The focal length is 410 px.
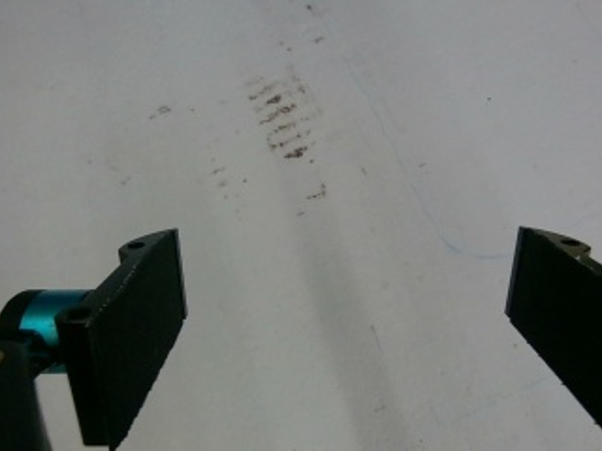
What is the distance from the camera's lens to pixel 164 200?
0.905 feet

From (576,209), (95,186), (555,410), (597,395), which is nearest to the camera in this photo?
(597,395)

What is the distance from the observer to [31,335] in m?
0.070

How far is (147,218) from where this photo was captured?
273 mm

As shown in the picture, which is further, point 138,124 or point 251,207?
point 138,124

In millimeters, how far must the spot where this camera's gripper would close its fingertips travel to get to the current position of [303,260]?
148

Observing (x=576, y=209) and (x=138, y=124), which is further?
(x=138, y=124)

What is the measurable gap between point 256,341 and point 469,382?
126 mm

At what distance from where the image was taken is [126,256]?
85 millimetres

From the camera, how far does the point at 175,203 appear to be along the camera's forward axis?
274 mm

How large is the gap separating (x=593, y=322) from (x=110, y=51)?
348 millimetres

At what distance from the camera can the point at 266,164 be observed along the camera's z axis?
0.279m

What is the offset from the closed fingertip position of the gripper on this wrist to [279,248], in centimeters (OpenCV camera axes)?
(-2.3, 0.9, 15.0)

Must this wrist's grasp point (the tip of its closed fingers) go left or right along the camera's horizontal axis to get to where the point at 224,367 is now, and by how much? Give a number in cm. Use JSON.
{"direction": "left", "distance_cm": 5.5}

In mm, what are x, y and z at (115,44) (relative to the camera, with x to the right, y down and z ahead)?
(-144, -141, 315)

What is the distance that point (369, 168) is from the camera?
0.275 m

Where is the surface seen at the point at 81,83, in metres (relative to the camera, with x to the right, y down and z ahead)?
(-0.165, -0.107, 0.306)

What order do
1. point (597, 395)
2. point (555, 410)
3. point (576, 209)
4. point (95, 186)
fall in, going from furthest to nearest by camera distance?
point (95, 186) > point (576, 209) > point (555, 410) > point (597, 395)

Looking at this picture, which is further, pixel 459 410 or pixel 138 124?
pixel 138 124

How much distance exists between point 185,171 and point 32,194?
10.8 centimetres

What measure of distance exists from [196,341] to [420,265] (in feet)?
0.476

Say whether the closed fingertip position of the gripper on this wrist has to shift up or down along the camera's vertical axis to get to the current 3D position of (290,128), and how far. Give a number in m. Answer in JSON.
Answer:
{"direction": "up", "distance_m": 0.074}

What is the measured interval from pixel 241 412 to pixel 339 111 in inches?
8.07

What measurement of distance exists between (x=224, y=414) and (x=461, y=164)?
216 millimetres

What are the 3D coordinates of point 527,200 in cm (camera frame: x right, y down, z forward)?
(14.7, -1.6, 26.3)

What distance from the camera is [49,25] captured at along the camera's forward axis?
12.75 inches

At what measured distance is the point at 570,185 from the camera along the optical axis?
0.868 feet
